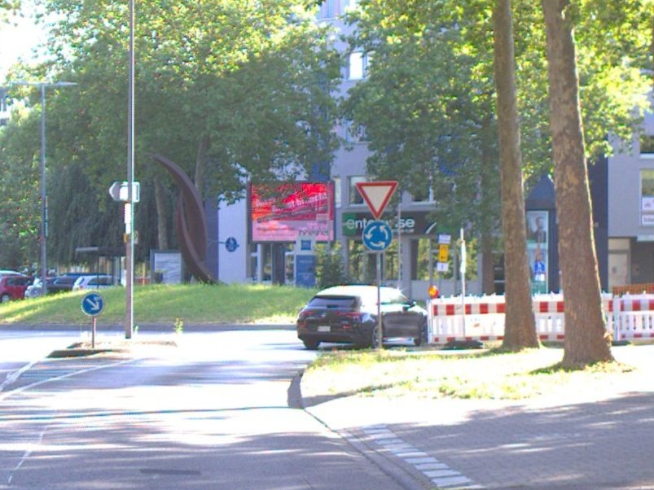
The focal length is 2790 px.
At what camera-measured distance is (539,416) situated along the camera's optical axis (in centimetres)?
2949

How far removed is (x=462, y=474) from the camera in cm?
2134

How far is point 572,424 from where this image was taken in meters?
27.7

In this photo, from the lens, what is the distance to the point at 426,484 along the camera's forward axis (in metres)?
21.1

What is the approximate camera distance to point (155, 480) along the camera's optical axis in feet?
68.3

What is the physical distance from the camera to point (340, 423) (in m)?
28.8

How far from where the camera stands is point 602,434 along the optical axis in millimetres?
26157

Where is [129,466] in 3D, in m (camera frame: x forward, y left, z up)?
(21.89, 1.55, -1.74)

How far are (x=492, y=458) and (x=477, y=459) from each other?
34cm

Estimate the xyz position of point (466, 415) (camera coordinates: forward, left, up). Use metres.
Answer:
(29.67, -1.48, -1.80)

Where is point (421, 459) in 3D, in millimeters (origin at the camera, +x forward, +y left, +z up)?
(23608, -796, -1800)

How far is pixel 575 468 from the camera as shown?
21460mm

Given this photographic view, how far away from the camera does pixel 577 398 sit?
32271 millimetres
